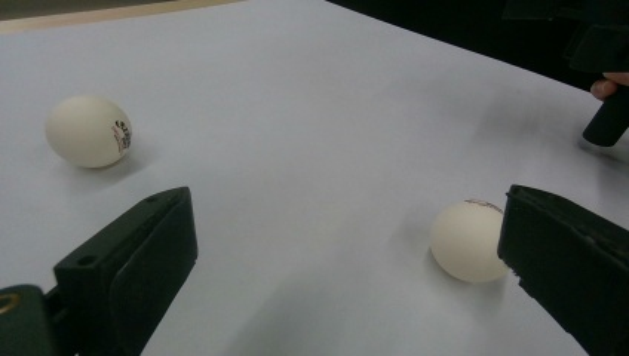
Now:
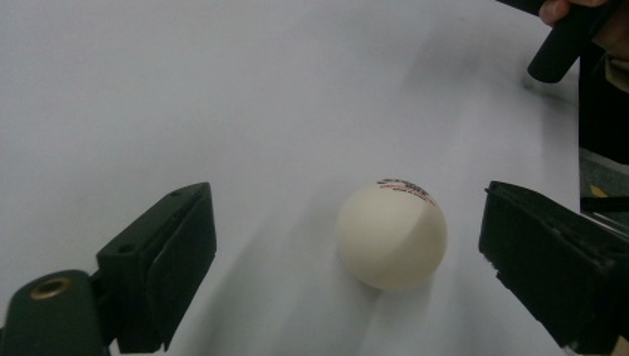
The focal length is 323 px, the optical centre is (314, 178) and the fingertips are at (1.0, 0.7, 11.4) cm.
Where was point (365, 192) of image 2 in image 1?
[455, 206]
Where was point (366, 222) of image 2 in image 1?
[459, 226]
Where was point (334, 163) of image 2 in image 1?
[420, 192]
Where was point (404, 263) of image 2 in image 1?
[489, 258]
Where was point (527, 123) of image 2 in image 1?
[583, 176]
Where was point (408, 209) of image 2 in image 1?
[491, 219]
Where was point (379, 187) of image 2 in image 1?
[466, 203]
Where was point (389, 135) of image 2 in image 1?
[463, 175]
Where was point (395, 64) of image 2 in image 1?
[466, 123]
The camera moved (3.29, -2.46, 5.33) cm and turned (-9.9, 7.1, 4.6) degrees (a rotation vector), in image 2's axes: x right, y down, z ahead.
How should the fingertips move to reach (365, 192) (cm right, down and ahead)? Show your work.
Match in image 1: (455, 206)
Lens distortion: small
Without the rotation = (455, 206) rotated by (9.9, -7.1, -4.6) degrees = (409, 141)
Disparity in y = 141 − 192 = -51 px
Pixels from centre = 141 − 178 = -37 px
Depth = (focal length × move down − pixels from centre × move ahead) ÷ disparity = (323 × (-2.46) − (-37) × 5.33) ÷ (-51) = (-794.58 − (-197.21)) ÷ (-51) = -597.37 ÷ (-51) = 11.7 cm
Right of the camera = (x − centre x) × depth ÷ focal length = (365 − 314) × 11.7 ÷ 323 = 1.8 cm
Down from the camera = (y − centre y) × depth ÷ focal length = (192 − 178) × 11.7 ÷ 323 = 0.5 cm
From the fingertips = (right, down, depth) − fingertips = (1.8, 0.5, 11.7) − (1.0, 0.7, 11.4) = (0.8, -0.2, 0.3) cm
Between the fingers? yes
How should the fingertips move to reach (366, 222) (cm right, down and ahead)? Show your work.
Match in image 1: (459, 226)
Lens distortion: small
Without the rotation = (459, 226) rotated by (9.9, -7.1, -4.6) degrees = (413, 159)
Disparity in y = 159 − 222 = -63 px
Pixels from centre = 159 − 178 = -19 px
Depth = (focal length × move down − pixels from centre × move ahead) ÷ disparity = (323 × (-2.46) − (-19) × 5.33) ÷ (-63) = (-794.58 − (-101.27)) ÷ (-63) = -693.31 ÷ (-63) = 11.0 cm
Right of the camera = (x − centre x) × depth ÷ focal length = (366 − 314) × 11.0 ÷ 323 = 1.8 cm
Down from the camera = (y − centre y) × depth ÷ focal length = (222 − 178) × 11.0 ÷ 323 = 1.5 cm
From the fingertips = (right, down, depth) − fingertips = (1.8, 1.5, 11.0) − (1.0, 0.7, 11.4) = (0.8, 0.8, -0.4) cm
Between the fingers? yes
